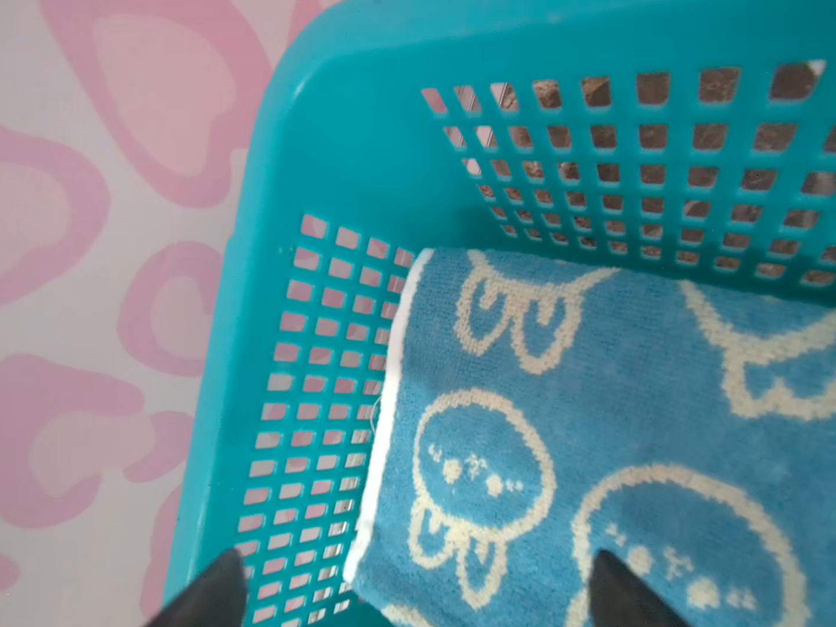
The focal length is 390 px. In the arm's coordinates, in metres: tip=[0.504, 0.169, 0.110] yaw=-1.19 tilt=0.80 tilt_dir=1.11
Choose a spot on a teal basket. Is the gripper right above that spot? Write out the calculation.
Teal basket: at (706, 140)
Going straight down, the gripper lands at: (485, 523)
Error right in the picture ≈ 0.064 m
Error up in the picture ≈ 0.091 m
Picture right, in the arm's axes = (cos(yaw), sin(yaw)) = (cos(-1.19), sin(-1.19)) = (0.372, -0.928)
Picture up, in the arm's axes = (-sin(yaw), cos(yaw)) = (0.928, 0.372)
Move = error right × picture right + error up × picture up = 0.064 × (0.372, -0.928) + 0.091 × (0.928, 0.372) = (0.108, -0.026) m
New position = tip + move = (0.504, 0.169) + (0.108, -0.026) = (0.612, 0.143) m
Distance to move = √(0.108² + (-0.026)²) = 0.111 m
Lined up (within 0.02 m)? 0.111 ≥ 0.02, so no
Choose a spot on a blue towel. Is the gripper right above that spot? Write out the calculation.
Blue towel: at (745, 440)
Going straight down, the gripper lands at: (485, 523)
Error right in the picture ≈ 0.069 m
Error up in the picture ≈ 0.030 m
Picture right, in the arm's axes = (cos(yaw), sin(yaw)) = (cos(-1.19), sin(-1.19)) = (0.372, -0.928)
Picture up, in the arm's axes = (-sin(yaw), cos(yaw)) = (0.928, 0.372)
Move = error right × picture right + error up × picture up = 0.069 × (0.372, -0.928) + 0.030 × (0.928, 0.372) = (0.054, -0.053) m
New position = tip + move = (0.504, 0.169) + (0.054, -0.053) = (0.558, 0.116) m
Distance to move = √(0.054² + (-0.053)²) = 0.076 m
Lined up (within 0.02 m)? 0.076 ≥ 0.02, so no
